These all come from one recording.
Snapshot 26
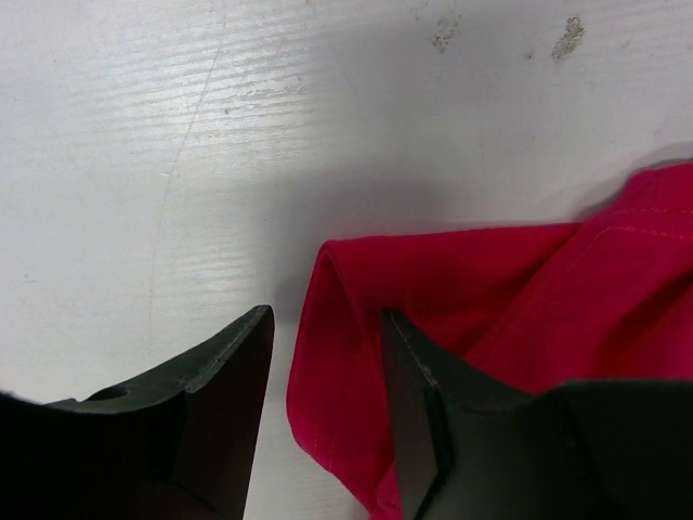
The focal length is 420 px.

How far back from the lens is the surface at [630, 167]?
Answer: 13.9 cm
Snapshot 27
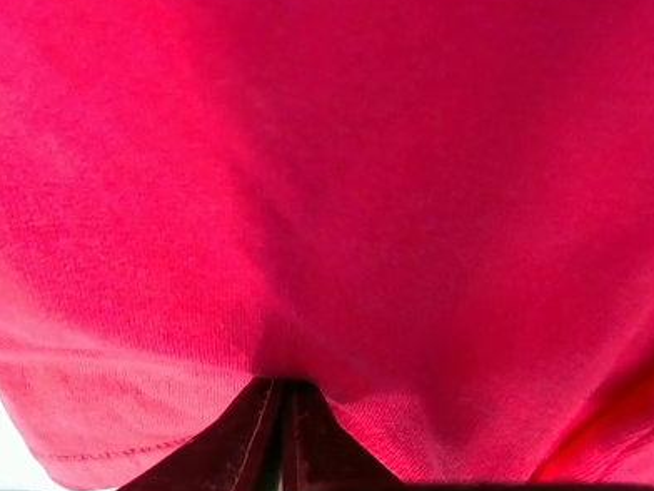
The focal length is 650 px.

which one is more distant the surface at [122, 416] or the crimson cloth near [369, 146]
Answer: the surface at [122, 416]
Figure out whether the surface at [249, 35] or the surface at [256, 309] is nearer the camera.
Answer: the surface at [249, 35]
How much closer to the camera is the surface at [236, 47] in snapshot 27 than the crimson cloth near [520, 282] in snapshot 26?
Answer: 4.9 cm
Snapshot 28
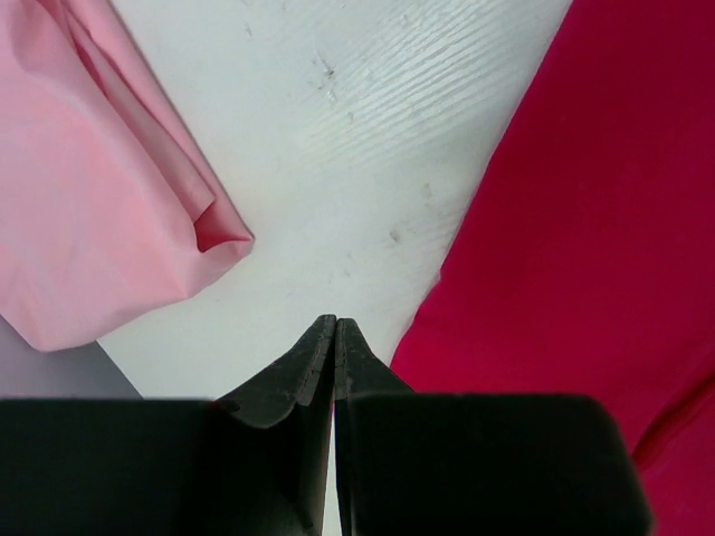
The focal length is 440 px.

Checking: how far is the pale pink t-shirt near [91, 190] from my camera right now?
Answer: 25.7 cm
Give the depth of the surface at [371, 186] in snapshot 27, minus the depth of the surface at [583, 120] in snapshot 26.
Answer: -2.3 cm
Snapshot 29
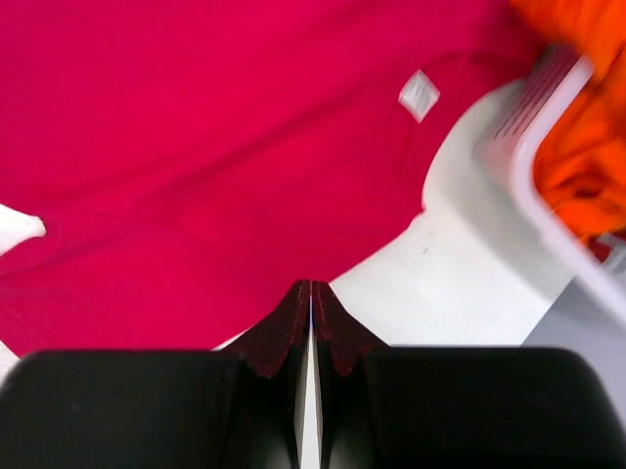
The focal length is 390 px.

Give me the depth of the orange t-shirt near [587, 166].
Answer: 29.2 cm
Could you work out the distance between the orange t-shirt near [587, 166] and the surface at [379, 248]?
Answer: 17.3 cm
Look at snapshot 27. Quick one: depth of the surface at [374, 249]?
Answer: 11.8 cm
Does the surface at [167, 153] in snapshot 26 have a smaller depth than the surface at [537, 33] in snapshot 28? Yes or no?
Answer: yes
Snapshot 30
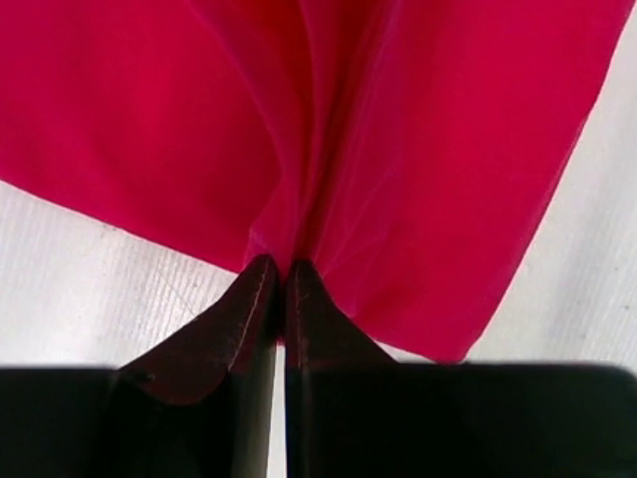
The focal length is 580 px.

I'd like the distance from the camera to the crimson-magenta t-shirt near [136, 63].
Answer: 23.4 cm
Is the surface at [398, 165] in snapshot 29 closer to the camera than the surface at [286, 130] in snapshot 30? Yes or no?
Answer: no
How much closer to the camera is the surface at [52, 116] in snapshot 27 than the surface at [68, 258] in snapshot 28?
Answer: 17.4 cm
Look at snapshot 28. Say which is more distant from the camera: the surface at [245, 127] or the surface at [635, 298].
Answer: the surface at [245, 127]
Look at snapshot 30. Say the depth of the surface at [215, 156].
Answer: 24.1 cm
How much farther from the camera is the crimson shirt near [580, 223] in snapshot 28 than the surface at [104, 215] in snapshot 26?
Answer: 4.7 cm
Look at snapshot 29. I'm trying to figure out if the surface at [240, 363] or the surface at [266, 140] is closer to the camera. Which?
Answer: the surface at [240, 363]
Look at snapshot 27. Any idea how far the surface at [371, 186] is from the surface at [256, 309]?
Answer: 3.6 cm
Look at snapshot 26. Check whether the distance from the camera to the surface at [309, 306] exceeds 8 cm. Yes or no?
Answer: yes
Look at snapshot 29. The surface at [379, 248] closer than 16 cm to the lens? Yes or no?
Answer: no
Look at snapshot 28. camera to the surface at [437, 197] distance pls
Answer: 21.2 cm
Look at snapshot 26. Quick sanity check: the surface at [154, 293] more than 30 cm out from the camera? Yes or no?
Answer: no
